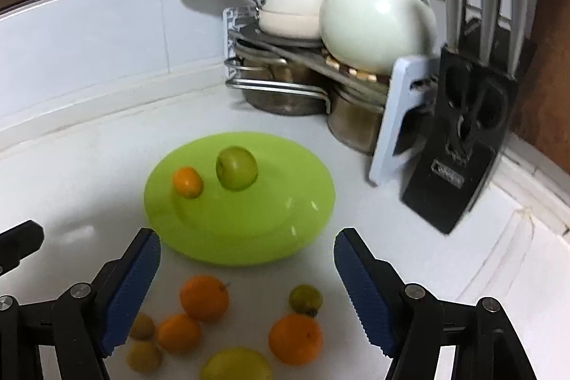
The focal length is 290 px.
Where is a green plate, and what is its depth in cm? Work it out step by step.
Position in the image: (281, 224)
Endpoints: (143, 199), (335, 199)
Size in the image = 335 - 143 = 192 px
Real size ~ 21.7 cm
Depth = focal length * real size / size in the image = 290 * 21.7 / 192 = 32.8 cm
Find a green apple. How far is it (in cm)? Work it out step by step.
Position in the image: (237, 168)
Endpoints: (237, 146), (237, 191)
Size in the image = 191 - 146 = 45 px
Real size ~ 5.3 cm
Depth = focal length * real size / size in the image = 290 * 5.3 / 45 = 34.2 cm
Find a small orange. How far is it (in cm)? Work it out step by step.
Position in the image: (187, 182)
Endpoints: (177, 169), (196, 197)
Size in the image = sqrt((196 - 177)**2 + (197 - 169)**2) = 34 px
Real size ~ 3.9 cm
Depth = focal length * real size / size in the image = 290 * 3.9 / 34 = 33.3 cm
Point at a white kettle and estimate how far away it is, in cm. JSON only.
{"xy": [378, 22], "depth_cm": 27.4}
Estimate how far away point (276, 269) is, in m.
0.27
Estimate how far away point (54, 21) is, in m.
0.40
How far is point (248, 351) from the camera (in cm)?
16.7
